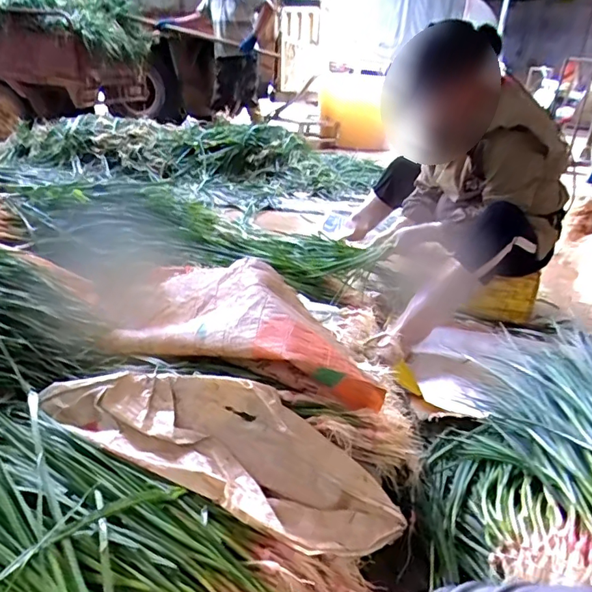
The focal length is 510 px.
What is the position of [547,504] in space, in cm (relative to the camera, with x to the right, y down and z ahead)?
(34.8, 28.9, 70.5)

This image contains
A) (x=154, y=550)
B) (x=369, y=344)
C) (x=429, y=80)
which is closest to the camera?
(x=154, y=550)

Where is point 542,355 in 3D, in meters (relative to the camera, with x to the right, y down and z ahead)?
(0.459, 0.111, 0.948)

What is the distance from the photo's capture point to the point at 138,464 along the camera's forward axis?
62.3cm

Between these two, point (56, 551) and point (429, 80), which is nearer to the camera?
point (56, 551)

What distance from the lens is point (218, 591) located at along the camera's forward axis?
0.532 m

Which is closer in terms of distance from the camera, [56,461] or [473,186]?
[56,461]

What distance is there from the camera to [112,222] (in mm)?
1632

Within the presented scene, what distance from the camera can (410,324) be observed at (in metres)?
1.544

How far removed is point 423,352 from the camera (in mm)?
1475

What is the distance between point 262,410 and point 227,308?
20.6 centimetres

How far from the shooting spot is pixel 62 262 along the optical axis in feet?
5.222

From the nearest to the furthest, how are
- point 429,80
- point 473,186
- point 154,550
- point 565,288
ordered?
point 154,550
point 429,80
point 473,186
point 565,288

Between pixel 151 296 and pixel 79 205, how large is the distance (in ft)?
2.573

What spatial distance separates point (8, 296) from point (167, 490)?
45.4 cm

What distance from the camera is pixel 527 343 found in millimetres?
1033

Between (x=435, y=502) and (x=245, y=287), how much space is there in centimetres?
46.4

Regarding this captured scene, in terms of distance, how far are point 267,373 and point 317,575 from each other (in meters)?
0.291

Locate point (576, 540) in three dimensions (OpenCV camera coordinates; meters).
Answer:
(0.342, 0.298, 0.619)

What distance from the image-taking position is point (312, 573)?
1.941 ft

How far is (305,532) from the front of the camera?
0.615 m

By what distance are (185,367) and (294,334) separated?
0.217 m

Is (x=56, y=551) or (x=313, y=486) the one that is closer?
(x=56, y=551)
